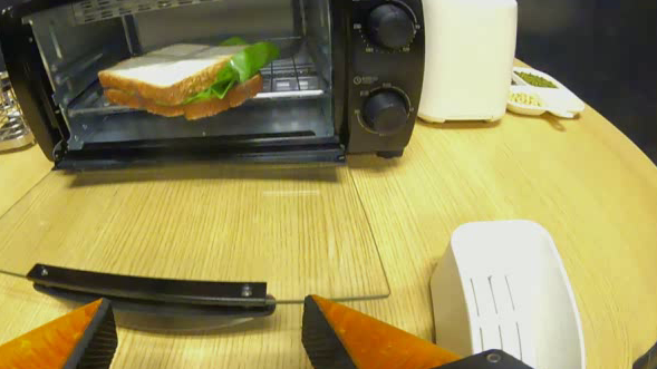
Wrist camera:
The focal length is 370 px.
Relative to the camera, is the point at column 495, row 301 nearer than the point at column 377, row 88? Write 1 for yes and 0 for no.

1

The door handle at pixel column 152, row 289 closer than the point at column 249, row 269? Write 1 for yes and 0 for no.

1

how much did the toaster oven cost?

can't tell from the photo

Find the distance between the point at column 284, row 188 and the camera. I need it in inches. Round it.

Roughly 11 inches.

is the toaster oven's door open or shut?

the toaster oven's door is open.

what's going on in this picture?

a sandwich with green leaves sits in an open black toaster oven on a light wooden table, with a white container nearby and orange-and-black gripper fingers at the bottom edge.

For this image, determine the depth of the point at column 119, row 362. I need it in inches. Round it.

6 inches, roughly.

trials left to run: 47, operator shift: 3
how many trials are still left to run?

there are 47 trials left to run.

